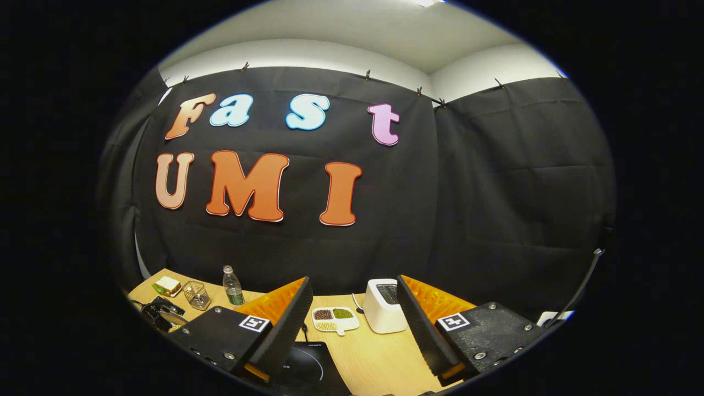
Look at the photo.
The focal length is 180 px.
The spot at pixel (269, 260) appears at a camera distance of 605mm.
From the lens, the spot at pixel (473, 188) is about 636mm away.
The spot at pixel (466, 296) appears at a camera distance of 569mm.
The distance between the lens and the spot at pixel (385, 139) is 680mm.
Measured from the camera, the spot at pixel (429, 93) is 1297mm away.
